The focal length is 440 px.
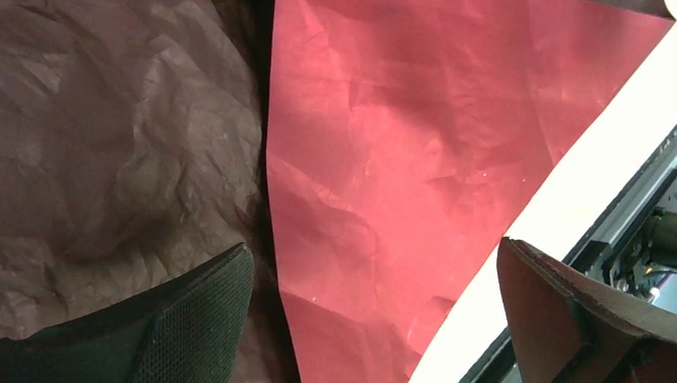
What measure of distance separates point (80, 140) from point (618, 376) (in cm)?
14.7

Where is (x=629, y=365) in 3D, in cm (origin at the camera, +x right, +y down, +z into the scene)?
(5.0, 3.0, 6.9)

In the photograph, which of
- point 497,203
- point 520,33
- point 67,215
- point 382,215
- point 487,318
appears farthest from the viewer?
point 487,318

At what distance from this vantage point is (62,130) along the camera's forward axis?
13.1 centimetres

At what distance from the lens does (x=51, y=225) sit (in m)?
0.134

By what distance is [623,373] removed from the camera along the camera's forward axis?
7.1cm

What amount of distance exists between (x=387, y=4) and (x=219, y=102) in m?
0.081

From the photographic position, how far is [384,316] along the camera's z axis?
0.715 feet

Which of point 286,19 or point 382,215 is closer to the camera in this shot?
point 286,19

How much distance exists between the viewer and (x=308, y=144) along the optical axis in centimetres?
17.9

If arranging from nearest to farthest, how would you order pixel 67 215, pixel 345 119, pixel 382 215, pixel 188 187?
pixel 67 215, pixel 188 187, pixel 345 119, pixel 382 215

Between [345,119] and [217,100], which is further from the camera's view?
[345,119]

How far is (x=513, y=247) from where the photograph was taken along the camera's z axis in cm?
13.2

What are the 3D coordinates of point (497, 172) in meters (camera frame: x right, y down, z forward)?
(0.091, -0.011, 0.240)

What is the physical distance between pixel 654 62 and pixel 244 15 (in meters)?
0.438

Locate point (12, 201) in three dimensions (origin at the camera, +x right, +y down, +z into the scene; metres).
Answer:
(-0.089, 0.003, 0.128)

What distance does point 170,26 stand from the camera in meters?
0.145

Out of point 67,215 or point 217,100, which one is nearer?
point 67,215

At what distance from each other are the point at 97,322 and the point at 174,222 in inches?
2.91

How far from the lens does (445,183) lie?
8.64 inches

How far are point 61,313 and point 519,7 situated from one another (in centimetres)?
23.6

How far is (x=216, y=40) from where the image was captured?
15.5cm

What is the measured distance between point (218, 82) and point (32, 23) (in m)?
0.053
